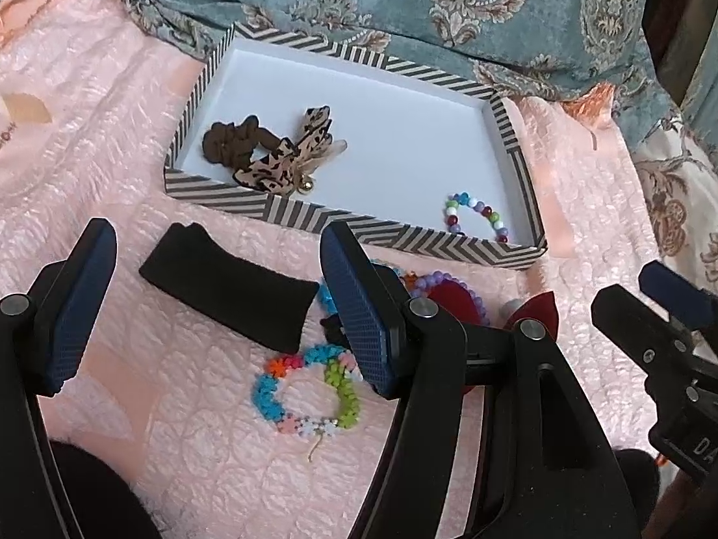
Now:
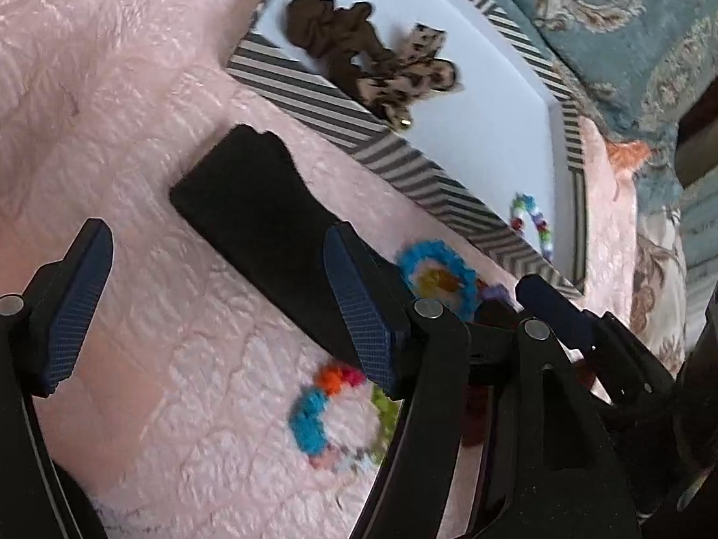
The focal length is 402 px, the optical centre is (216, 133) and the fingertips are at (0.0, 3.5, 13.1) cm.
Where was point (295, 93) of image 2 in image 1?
[210, 195]
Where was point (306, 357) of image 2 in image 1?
[255, 355]
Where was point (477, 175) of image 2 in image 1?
[397, 199]
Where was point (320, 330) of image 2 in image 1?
[262, 337]
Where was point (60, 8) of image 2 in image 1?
[56, 186]
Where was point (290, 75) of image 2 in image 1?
[201, 184]
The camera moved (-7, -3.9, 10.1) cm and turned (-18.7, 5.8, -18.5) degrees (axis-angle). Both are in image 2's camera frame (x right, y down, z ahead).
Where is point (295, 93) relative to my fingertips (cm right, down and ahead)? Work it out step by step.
In image 1: (210, 195)
Lens distortion: small
Without the rotation = (210, 195) rotated by (18.7, -5.8, 18.5) degrees = (171, 53)
Disparity in x = 171 - 295 = -124 px
Pixels from centre = 171 - 216 = -45 px
Depth = (focal length · move right - pixels from centre · move ahead) / disparity = (402 · (-7) - (-45) · 10.1) / (-124) = (-2814 - (-454.5)) / (-124) = -2359.5 / (-124) = 19.0 cm
Right of the camera = (x - centre x) · depth / focal length = (295 - 216) · 19.0 / 402 = 3.7 cm
Down from the camera = (y - centre y) · depth / focal length = (93 - 133) · 19.0 / 402 = -1.9 cm
Offset = (right, down, depth) - fingertips = (3.7, -1.9, 19.0) - (0.0, 3.5, 13.1) = (3.7, -5.4, 5.9) cm
Would the fingertips close on that exact spot? no
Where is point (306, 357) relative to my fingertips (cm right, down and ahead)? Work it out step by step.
In image 1: (255, 355)
Lens distortion: significant, but it mostly cancels in the depth
Without the rotation = (255, 355) rotated by (18.7, -5.8, 18.5) degrees = (168, 202)
Disparity in y = 202 - 357 = -155 px
Pixels from centre = 202 - 133 = 69 px
Depth = (focal length · move down - pixels from centre · move ahead) / disparity = (402 · (-3.9) - 69 · 10.1) / (-155) = (-1567.8 - 696.9) / (-155) = -2264.7 / (-155) = 14.6 cm
Right of the camera ≈ 3.8 cm
Down from the camera ≈ 9.3 cm
Offset = (right, down, depth) - fingertips = (3.8, 9.3, 14.6) - (0.0, 3.5, 13.1) = (3.8, 5.8, 1.5) cm
Would the fingertips close on that exact spot? no
